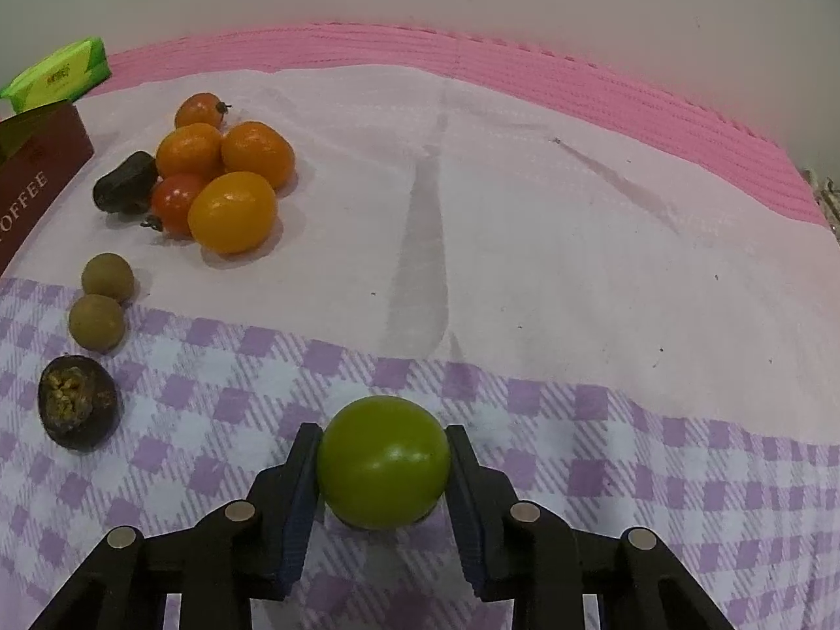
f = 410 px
the green fruit, width
Answer:
3.4 centimeters
Hey, which is nearer the camera, the green fruit or the checked tablecloth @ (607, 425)?
Answer:
the green fruit
